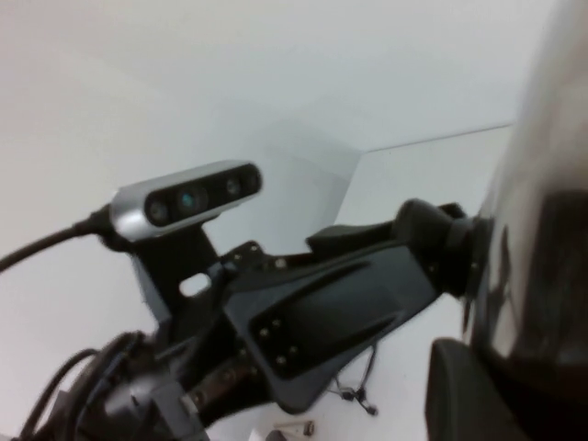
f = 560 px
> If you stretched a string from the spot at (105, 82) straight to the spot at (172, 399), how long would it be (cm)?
88.1 centimeters.
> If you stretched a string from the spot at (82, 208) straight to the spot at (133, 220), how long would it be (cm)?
84.4 centimeters.
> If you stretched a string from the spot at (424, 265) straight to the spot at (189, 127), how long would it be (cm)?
91.3 centimeters.
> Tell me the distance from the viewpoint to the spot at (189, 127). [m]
1.046 meters.
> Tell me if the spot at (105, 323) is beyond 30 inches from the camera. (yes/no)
Yes.
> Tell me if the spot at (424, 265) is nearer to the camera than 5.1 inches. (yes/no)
No.
